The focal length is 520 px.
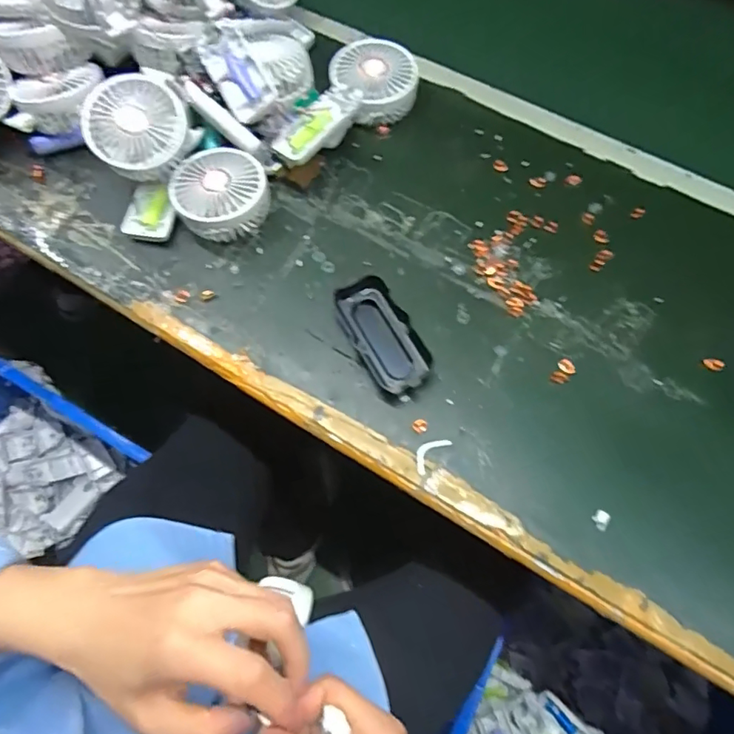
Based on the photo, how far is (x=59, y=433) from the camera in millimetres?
926

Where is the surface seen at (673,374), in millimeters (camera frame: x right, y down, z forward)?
(265, 7, 451)

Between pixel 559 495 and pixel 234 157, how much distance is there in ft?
1.39

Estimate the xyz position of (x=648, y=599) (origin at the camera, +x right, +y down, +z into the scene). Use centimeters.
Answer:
(21.0, 17.4, 38.9)

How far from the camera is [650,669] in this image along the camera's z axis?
839 mm

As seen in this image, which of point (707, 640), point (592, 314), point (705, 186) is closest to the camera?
point (707, 640)

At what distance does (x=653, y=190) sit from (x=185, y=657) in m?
0.55

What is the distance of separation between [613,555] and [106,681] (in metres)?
0.35

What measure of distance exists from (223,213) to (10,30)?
283 mm

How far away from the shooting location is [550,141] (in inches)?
21.26

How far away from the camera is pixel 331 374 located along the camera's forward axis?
0.46 m

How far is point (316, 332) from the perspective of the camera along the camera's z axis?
0.47 m

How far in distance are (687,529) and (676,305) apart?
0.643 ft

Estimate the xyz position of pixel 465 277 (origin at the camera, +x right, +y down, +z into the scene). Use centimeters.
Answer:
(9.2, -8.5, 49.0)

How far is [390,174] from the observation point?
1.760 ft

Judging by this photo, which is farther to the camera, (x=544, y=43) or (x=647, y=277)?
(x=544, y=43)

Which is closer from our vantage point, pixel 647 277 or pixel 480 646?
pixel 647 277

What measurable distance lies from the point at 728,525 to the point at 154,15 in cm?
69.5

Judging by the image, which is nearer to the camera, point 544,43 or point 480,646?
point 480,646

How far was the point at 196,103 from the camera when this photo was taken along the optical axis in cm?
49.9

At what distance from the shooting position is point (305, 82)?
0.54 meters

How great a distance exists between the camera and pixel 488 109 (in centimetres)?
55.4

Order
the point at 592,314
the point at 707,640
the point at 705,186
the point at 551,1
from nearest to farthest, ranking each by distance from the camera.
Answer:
the point at 707,640, the point at 592,314, the point at 705,186, the point at 551,1
